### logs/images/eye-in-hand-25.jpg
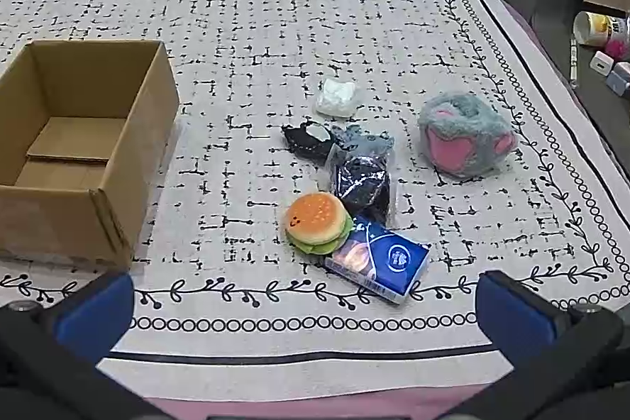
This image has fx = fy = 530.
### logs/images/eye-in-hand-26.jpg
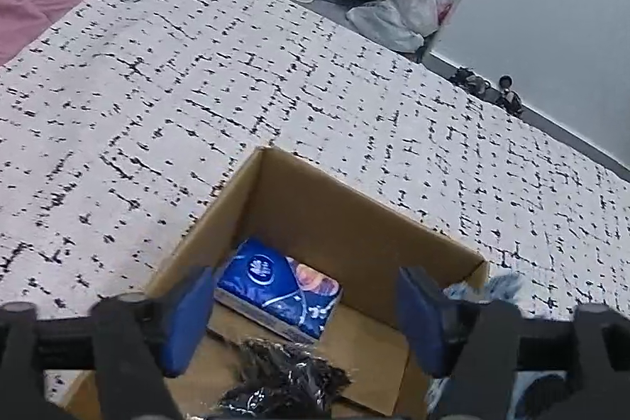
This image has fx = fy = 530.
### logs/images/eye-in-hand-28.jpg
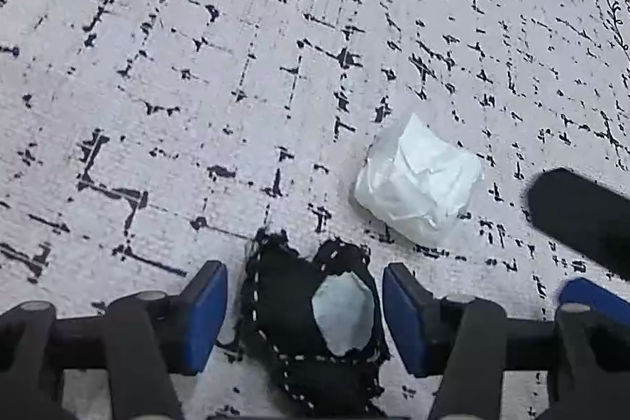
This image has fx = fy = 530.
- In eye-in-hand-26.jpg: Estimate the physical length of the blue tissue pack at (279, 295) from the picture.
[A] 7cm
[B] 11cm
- [A] 7cm
